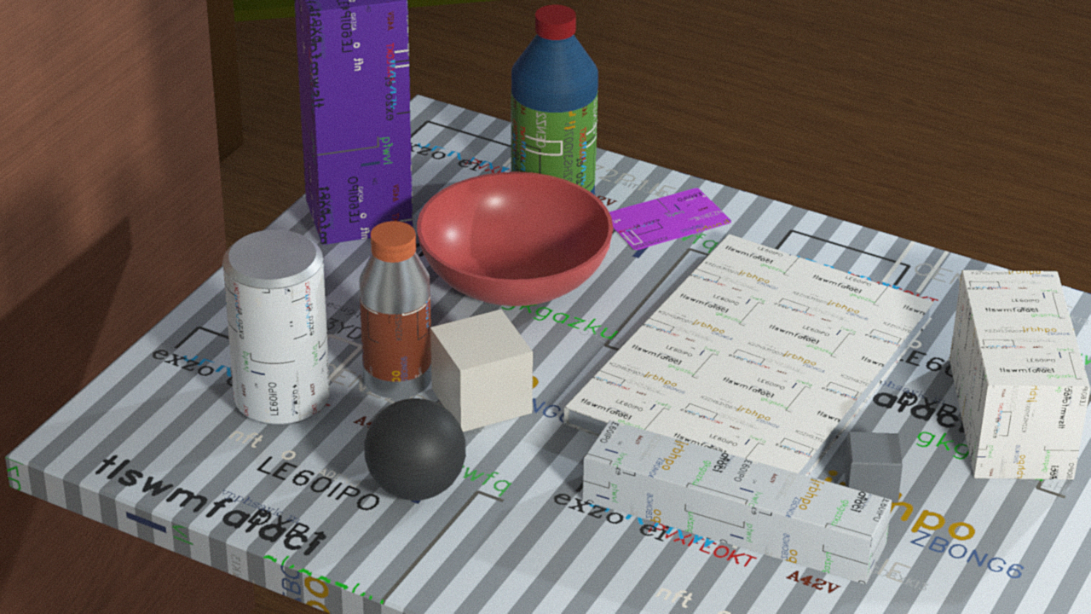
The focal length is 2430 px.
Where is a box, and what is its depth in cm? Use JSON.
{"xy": [1018, 375], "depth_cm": 158.6}
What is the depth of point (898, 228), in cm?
308.6
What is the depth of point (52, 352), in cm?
203.9
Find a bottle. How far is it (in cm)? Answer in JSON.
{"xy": [555, 102], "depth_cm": 180.7}
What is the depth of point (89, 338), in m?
2.08
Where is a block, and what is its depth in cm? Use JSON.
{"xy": [874, 464], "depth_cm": 158.3}
